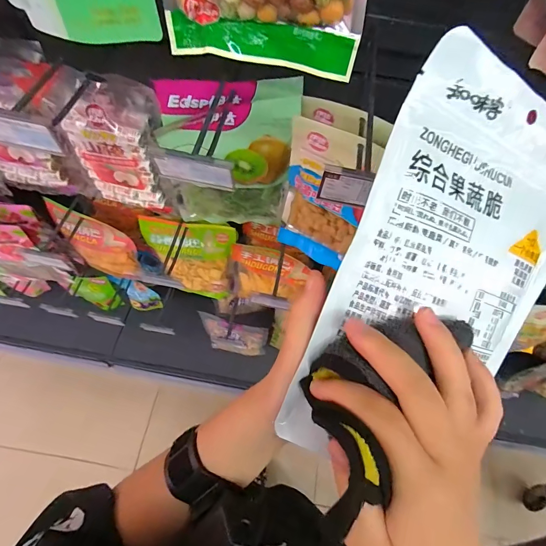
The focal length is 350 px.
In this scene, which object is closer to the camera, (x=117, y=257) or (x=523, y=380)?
(x=117, y=257)

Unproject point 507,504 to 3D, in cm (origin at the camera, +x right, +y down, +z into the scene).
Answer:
(79.0, 78.1, 118.8)

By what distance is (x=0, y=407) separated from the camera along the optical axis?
1.521 meters

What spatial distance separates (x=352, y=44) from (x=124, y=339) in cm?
113.3

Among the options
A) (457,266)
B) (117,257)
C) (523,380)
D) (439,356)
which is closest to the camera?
(439,356)

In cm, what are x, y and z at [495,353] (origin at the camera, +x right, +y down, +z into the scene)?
(15.4, 5.6, 24.4)

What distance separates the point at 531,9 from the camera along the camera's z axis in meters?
0.339

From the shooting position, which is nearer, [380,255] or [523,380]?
[380,255]

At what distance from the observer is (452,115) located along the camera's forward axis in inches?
7.39

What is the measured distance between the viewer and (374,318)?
200mm

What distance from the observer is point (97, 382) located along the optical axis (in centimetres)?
167.2

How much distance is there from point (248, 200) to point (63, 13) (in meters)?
0.308

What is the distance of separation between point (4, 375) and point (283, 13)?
1807mm

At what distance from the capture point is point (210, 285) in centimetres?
85.4

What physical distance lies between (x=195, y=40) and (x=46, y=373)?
175.2cm

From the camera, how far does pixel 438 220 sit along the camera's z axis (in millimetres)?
193

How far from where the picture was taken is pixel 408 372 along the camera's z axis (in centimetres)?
16.7

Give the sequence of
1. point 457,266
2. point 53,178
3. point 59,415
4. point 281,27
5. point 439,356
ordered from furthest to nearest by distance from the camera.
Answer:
point 59,415
point 53,178
point 281,27
point 457,266
point 439,356

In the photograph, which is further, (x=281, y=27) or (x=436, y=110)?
(x=281, y=27)

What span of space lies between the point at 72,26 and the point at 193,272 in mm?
539

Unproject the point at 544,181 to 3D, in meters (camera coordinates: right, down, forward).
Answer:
(0.167, -0.056, 0.217)

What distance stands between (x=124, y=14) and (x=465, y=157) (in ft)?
0.934

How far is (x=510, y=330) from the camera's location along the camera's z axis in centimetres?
24.0
